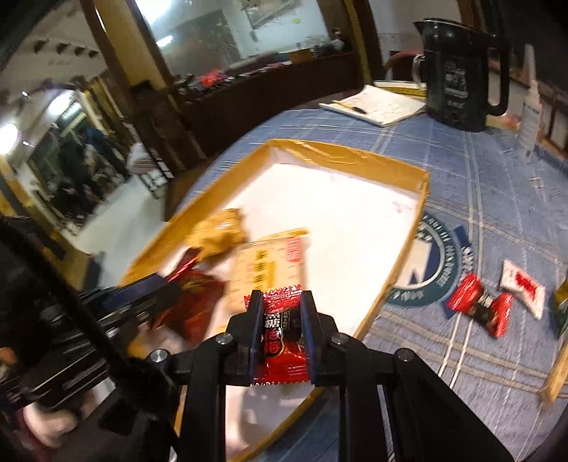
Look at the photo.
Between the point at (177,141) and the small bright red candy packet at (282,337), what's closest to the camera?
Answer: The small bright red candy packet at (282,337).
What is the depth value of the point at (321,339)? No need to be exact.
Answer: Approx. 8 centimetres.
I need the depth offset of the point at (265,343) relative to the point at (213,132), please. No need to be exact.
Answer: Approx. -99 centimetres.
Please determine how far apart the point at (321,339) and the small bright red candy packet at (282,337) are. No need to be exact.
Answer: Approx. 3 centimetres.
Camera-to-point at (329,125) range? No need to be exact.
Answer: Approx. 38 centimetres.
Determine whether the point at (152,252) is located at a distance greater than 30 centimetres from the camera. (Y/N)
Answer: N.
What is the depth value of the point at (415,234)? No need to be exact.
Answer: Approx. 17 centimetres.
